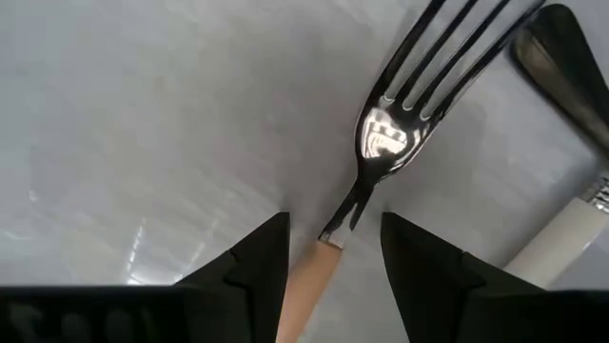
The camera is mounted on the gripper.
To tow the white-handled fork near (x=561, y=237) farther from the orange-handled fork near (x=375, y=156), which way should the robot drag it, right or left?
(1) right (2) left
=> (1)
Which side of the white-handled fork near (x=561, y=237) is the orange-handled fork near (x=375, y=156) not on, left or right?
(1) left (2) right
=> (2)
